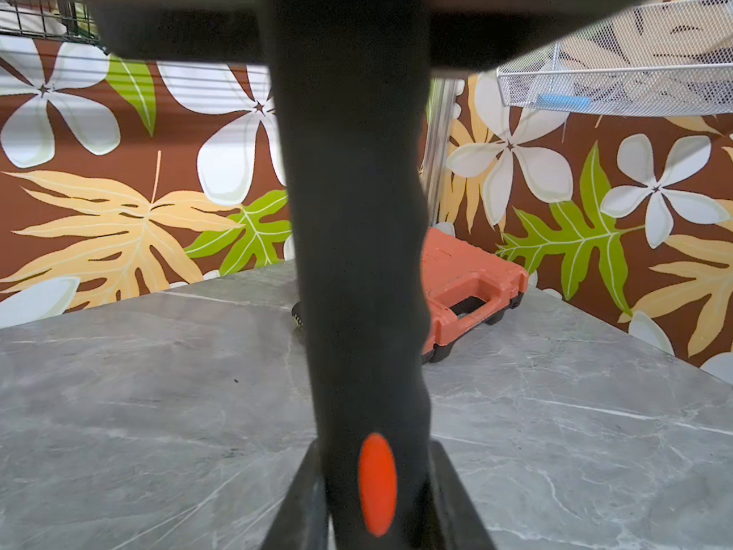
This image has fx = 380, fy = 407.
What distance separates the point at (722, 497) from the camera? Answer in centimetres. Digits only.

32.6

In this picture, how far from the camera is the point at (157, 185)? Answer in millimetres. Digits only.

485

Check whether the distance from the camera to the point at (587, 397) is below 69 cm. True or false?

true

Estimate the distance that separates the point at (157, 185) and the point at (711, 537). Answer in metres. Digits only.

0.631

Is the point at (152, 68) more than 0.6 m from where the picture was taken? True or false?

false

